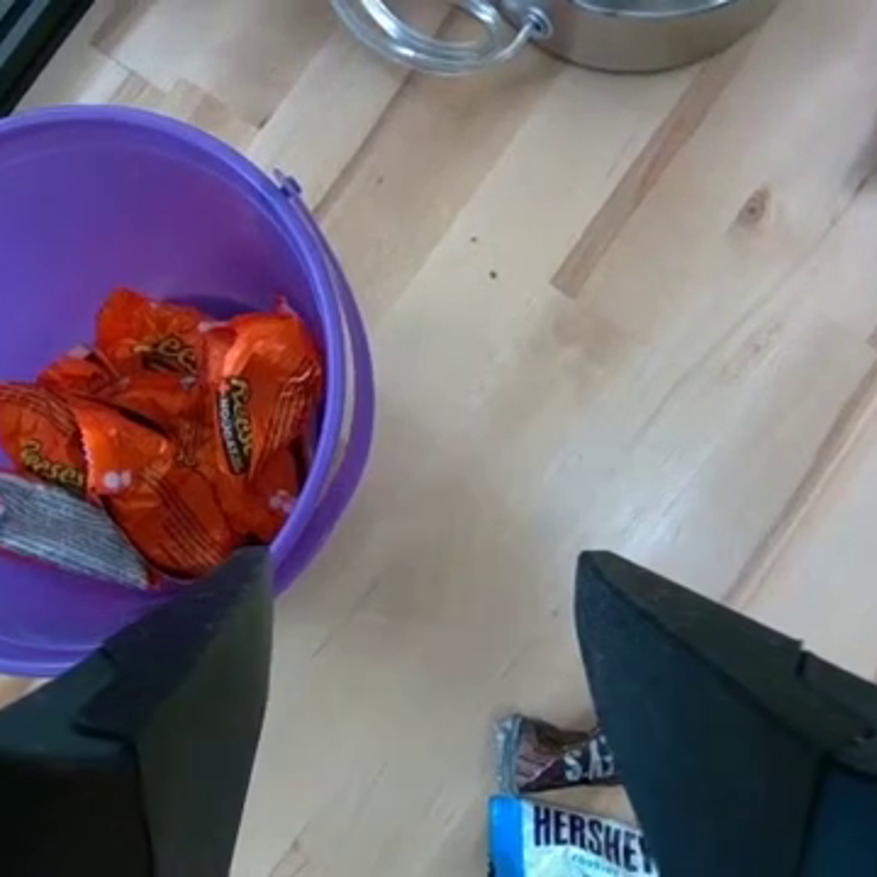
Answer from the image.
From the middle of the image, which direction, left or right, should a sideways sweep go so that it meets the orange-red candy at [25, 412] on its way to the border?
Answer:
left
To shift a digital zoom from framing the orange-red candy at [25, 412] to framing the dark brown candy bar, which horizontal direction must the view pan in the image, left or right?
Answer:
right
